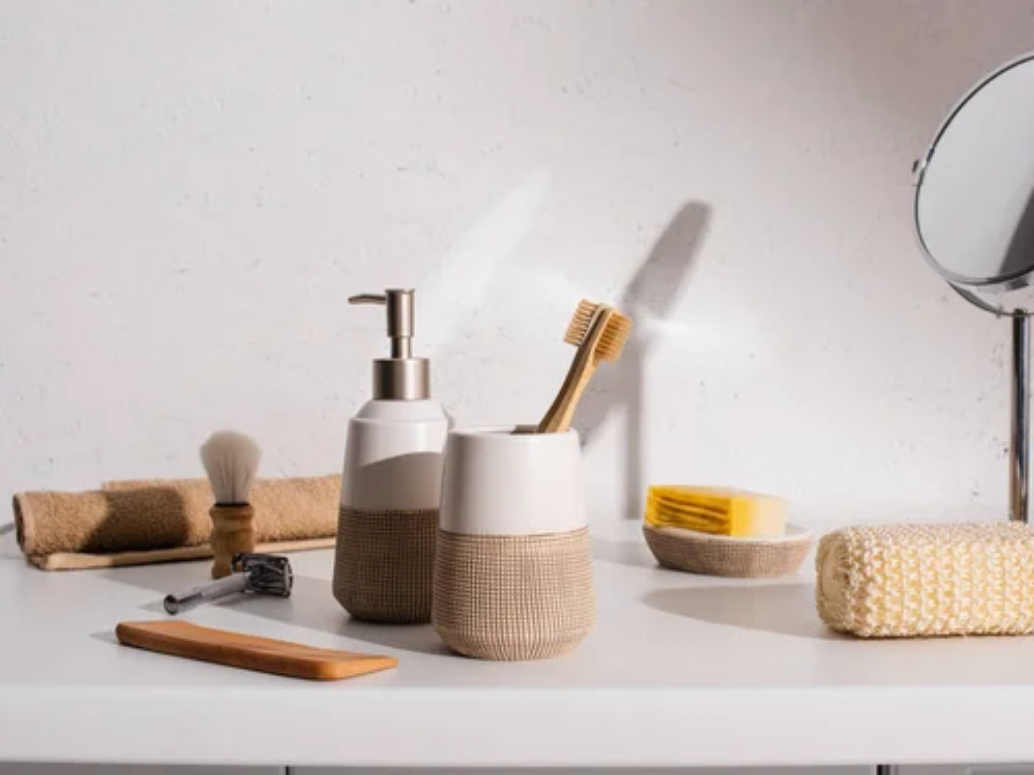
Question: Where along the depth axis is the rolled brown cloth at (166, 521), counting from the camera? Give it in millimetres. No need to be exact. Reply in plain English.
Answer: Roughly 1148 mm from the viewpoint.

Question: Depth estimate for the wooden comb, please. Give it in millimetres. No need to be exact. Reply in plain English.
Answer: Around 862 mm.

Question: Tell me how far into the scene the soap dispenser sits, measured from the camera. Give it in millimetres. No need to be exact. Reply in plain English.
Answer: Depth: 951 mm.

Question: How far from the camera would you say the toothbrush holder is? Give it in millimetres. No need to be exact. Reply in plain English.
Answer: It's about 864 mm away.

